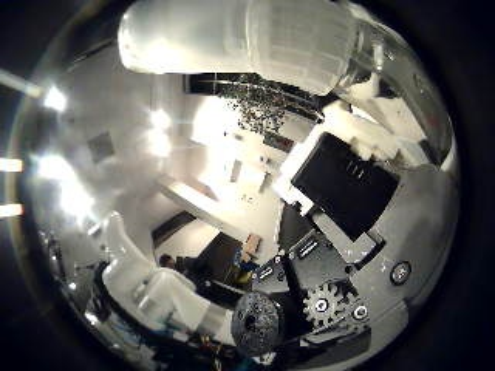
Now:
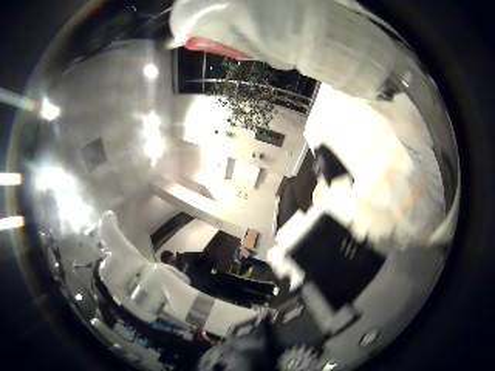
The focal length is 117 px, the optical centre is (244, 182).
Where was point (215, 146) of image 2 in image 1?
[223, 147]
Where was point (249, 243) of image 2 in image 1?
[251, 247]
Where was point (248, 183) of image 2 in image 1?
[253, 186]
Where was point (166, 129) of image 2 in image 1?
[174, 127]
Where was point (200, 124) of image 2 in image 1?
[209, 125]
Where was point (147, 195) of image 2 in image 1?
[151, 192]
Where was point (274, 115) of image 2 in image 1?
[285, 120]
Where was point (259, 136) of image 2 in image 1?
[267, 141]
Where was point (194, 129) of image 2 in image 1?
[202, 129]
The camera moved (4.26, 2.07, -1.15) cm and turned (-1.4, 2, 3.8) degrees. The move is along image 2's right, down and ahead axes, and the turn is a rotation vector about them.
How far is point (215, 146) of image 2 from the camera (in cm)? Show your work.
In image 1: (223, 147)
Lens distortion: small
Without the rotation = (223, 147) rotated by (1.4, -2, -3.8) degrees = (216, 145)
Parallax in x = 216 - 215 = 1 px, too small to triangulate
Depth by eye ~ 358.8 cm
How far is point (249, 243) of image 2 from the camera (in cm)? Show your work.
In image 1: (251, 247)
Lens distortion: too large to triangulate
Depth by eye ~ 232.7 cm
